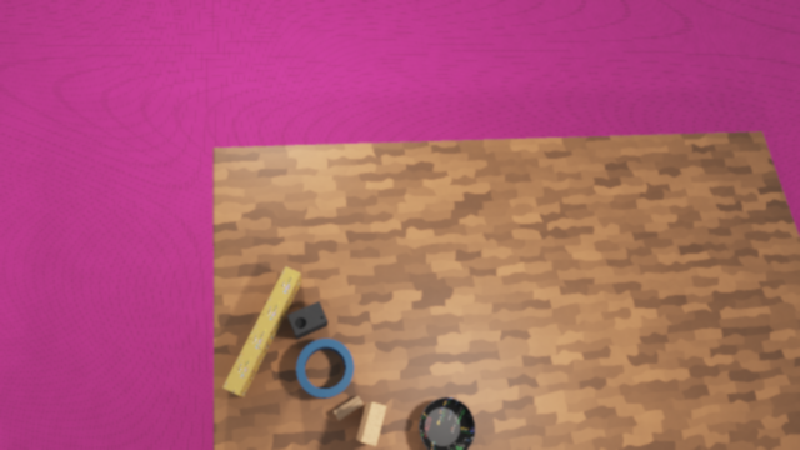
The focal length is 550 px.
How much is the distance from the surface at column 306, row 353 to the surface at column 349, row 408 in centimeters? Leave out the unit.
13.0
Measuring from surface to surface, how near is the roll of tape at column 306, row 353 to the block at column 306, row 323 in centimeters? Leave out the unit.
2.2
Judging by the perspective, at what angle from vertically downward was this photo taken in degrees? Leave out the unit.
21
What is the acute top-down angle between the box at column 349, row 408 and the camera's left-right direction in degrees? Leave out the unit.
32
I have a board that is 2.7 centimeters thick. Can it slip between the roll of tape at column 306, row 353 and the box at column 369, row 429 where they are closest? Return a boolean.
true
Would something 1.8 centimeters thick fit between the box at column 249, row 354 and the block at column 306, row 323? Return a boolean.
false
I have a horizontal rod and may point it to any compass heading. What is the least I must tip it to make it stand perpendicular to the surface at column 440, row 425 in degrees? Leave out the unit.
90
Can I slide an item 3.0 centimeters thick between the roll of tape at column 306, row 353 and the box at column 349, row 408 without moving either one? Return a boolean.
false
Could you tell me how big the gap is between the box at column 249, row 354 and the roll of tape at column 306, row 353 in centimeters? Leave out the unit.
6.3
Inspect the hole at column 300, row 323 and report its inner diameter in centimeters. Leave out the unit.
2.1
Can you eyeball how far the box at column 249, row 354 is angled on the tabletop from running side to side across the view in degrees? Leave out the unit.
67
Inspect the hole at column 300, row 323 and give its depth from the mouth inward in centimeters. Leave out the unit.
1.3
